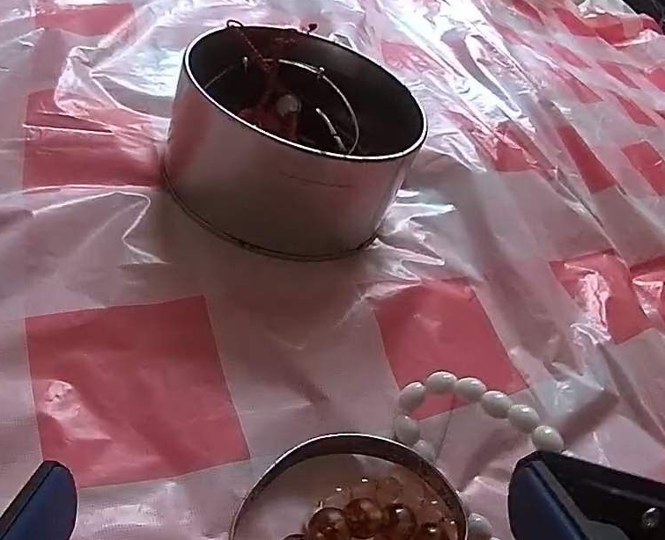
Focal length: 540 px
camera to point column 619, row 500 distance pls
Measure in metres. Format: JSON
Answer:
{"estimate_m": 0.114}
Does point column 592, row 306 lie beyond 0.36 m of the camera? Format: JSON
Answer:
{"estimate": false}
How far from point column 619, row 500 is point column 592, row 306? Measure in metres. Format: JSON
Answer:
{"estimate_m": 0.140}
How much distance separates the camera from point column 472, row 481? Measure in metres. Format: JSON
Answer:
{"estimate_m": 0.163}
I'd like the distance from the camera to point column 204, row 498. Measure in metres. Format: JSON
Answer:
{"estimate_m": 0.130}
Compare the depth of point column 520, row 292 and point column 186, row 457; which is closer to the camera? Format: JSON
Answer:
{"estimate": "point column 186, row 457"}
What depth would a depth sensor at the camera report for point column 20, row 222? Measure in metres. Format: JSON
Answer:
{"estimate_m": 0.161}
Find the distance between point column 204, row 498 and point column 186, row 457. Measure in metres. Format: JSON
Answer:
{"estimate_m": 0.012}
